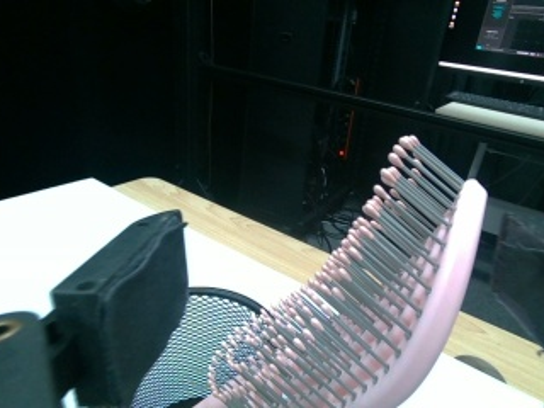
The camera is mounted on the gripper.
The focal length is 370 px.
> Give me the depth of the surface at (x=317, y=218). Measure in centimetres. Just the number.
179.6
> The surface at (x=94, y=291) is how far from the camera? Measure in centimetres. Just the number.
6.2
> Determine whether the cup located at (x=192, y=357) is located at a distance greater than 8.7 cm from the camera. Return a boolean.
true
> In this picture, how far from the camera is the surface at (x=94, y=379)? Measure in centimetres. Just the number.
6.5
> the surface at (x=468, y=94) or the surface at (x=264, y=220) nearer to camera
surface at (x=468, y=94)
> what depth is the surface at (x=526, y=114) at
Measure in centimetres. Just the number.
111.1
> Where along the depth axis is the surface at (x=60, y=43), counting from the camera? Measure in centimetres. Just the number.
108.9
